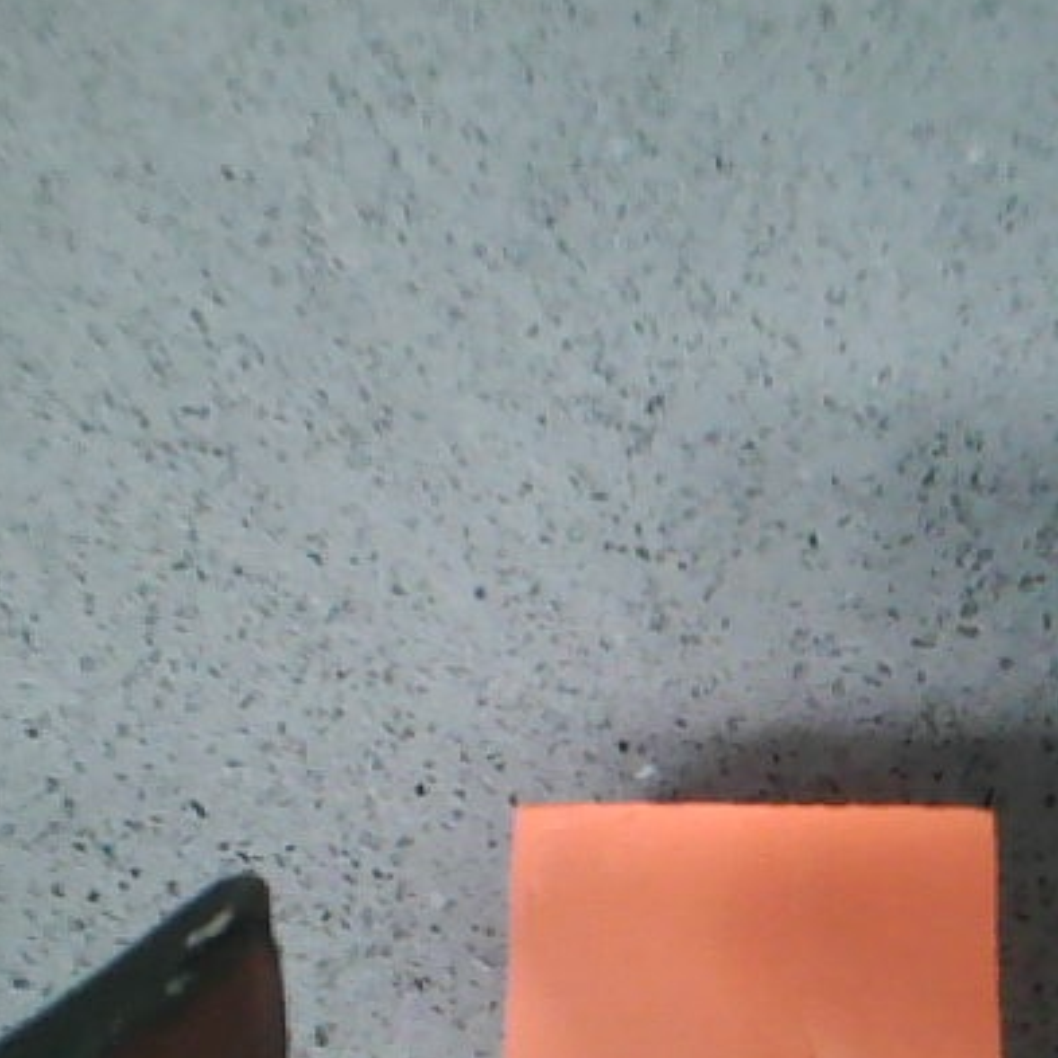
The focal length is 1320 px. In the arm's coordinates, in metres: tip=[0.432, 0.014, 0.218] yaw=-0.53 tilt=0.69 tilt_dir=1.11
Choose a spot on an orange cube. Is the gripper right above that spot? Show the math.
Orange cube: pixel (755, 1043)
Spot straight below the gripper: (763, 990)
Offset right in the image ≈ -0.001 m
Offset up in the image ≈ -0.006 m
Image right, in the arm's axes = (cos(yaw), sin(yaw)) = (cos(-0.53), sin(-0.53)) = (0.863, -0.506)
Image up, in the arm's axes = (-sin(yaw), cos(yaw)) = (0.506, 0.863)
Move = offset right · image right + offset up · image up = -0.001 · (0.863, -0.506) + (-0.006) · (0.506, 0.863) = (-0.004, -0.005) m
Target = tip + move = (0.432, 0.014) + (-0.004, -0.005) = (0.428, 0.009) m
Distance to move = √((-0.004)² + (-0.005)²) = 0.006 m
Lined up (within 0.02 m)? 0.006 < 0.02, so yes
